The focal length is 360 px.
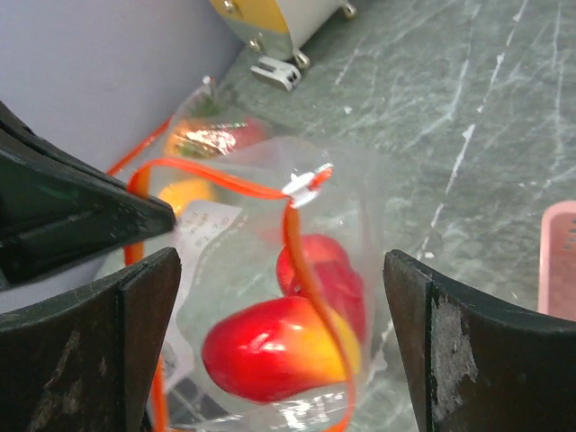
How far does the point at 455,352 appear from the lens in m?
0.080

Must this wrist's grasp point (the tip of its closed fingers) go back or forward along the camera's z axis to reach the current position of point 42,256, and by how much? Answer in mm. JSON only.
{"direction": "forward", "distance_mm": 22}

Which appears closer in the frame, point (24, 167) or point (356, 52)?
point (24, 167)

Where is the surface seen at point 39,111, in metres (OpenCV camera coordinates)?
(-0.387, -0.155, 0.529)

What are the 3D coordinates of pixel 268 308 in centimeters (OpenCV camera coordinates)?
(-1.8, 6.4, 23.8)

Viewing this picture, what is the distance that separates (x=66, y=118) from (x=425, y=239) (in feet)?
1.859

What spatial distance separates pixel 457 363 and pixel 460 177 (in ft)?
1.208

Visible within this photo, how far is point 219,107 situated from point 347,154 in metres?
0.272

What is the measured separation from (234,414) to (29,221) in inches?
12.15

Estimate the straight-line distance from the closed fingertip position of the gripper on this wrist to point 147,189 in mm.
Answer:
91

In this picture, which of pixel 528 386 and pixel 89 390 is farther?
pixel 89 390

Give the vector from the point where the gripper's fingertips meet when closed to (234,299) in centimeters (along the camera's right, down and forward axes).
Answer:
(-7.7, 9.7, 31.9)

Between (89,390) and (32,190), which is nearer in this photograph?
(89,390)

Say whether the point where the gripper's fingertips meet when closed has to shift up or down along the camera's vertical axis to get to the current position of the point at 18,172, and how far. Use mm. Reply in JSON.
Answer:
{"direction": "up", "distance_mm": 35}

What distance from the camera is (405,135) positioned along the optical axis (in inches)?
18.33

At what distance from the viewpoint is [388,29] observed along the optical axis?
0.574m

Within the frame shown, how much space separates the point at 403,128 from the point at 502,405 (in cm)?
44.6

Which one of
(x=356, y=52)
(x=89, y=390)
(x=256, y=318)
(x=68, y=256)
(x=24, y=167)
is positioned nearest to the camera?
(x=89, y=390)

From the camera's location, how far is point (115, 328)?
0.094 m

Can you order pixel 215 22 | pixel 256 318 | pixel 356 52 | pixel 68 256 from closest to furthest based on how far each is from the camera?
pixel 68 256
pixel 256 318
pixel 356 52
pixel 215 22

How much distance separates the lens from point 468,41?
1.608 ft

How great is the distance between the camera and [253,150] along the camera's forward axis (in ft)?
1.724

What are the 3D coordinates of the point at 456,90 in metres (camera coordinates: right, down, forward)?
(0.213, -0.162, 0.462)

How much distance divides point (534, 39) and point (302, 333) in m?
0.477

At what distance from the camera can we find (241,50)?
0.788 meters

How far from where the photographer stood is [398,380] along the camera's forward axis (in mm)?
341

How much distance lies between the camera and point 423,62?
1.669 ft
